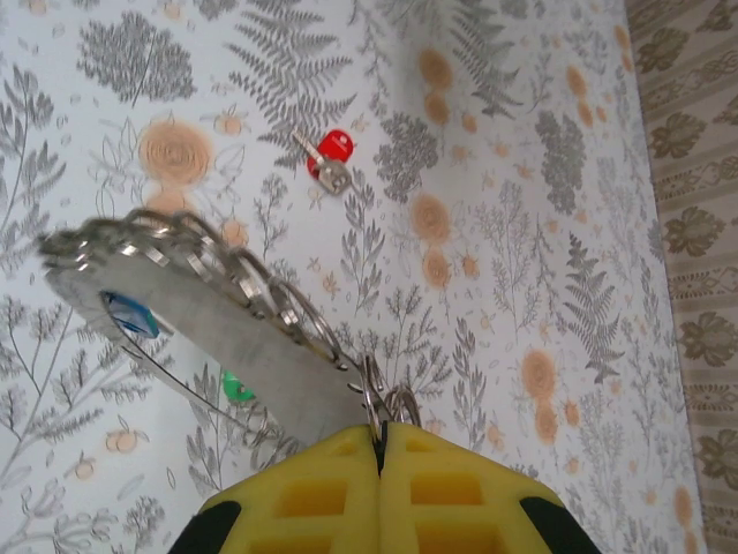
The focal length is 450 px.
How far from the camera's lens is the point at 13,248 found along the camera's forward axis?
216 millimetres

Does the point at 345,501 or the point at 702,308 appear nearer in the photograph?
the point at 345,501

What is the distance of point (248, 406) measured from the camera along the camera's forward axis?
0.261 metres

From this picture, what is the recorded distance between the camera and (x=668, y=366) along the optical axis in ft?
1.747

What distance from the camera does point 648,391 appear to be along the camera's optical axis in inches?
19.61

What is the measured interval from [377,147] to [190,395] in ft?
0.732

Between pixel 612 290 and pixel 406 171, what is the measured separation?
0.960 feet

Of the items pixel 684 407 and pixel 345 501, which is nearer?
pixel 345 501

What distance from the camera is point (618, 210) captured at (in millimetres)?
539

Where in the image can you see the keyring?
[248,283]

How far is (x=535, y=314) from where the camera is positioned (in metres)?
0.417

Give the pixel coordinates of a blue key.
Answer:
(129, 314)

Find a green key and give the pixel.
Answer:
[235,387]

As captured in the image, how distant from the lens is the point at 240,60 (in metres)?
0.302

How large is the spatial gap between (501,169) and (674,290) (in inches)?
13.90

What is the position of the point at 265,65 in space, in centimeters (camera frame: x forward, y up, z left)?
(31.2, 14.7, 7.4)

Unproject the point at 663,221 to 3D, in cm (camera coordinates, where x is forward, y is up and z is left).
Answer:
(62.4, 7.8, -40.8)

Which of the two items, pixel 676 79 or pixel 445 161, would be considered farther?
pixel 676 79

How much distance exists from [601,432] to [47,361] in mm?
455

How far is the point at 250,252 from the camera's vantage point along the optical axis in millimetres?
279
